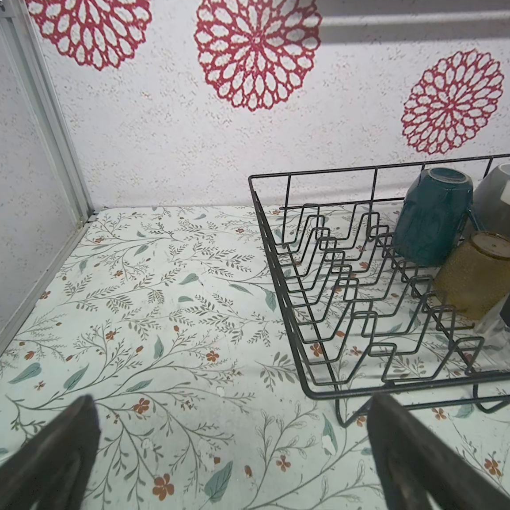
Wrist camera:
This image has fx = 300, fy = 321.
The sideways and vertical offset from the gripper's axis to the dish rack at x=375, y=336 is 16 cm right and 17 cm down.
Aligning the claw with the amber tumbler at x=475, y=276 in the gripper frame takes 27 cm right and 10 cm down.
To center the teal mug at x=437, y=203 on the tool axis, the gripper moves 25 cm right and 4 cm down.
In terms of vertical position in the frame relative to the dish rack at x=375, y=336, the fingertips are further down.
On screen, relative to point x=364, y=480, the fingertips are higher.
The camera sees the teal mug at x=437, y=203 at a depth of 38 cm.
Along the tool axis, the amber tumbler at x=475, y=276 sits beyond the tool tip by 22 cm.
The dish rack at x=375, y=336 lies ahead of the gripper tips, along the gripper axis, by 21 cm.
